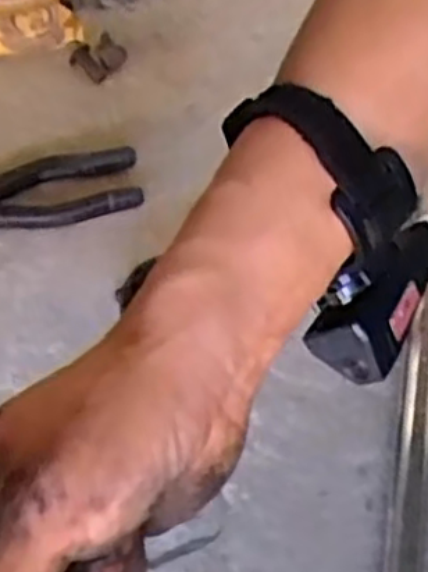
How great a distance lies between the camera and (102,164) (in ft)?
2.22

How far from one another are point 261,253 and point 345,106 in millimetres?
67

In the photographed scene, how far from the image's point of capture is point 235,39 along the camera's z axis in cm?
74.7

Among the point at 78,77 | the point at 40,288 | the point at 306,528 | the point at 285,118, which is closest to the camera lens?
the point at 285,118

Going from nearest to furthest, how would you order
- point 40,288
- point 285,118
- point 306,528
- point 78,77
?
point 285,118, point 306,528, point 40,288, point 78,77

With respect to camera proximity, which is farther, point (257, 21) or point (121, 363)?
point (257, 21)

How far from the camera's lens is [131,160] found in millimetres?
682

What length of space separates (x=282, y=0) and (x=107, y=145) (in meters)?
0.21

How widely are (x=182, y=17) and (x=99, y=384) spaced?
1.895 feet

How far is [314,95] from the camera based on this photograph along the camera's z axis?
1.069 feet

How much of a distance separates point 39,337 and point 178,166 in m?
0.17

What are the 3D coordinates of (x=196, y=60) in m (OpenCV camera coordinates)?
(-0.015, -0.188, 0.743)

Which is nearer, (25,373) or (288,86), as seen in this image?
(288,86)

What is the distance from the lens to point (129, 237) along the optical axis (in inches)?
25.76

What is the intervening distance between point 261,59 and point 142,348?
1.648 feet

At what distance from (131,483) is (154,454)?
0.01 metres

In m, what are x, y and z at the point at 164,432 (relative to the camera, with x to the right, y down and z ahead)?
(-0.015, 0.043, 0.270)

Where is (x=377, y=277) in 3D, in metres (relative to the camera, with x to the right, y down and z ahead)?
(0.063, -0.003, 0.352)

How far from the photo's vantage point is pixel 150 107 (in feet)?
2.33

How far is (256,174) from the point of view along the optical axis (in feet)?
1.02

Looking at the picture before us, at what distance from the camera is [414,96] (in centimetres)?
33.3

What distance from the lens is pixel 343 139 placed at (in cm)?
32.4

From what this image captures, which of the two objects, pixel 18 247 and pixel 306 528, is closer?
pixel 306 528
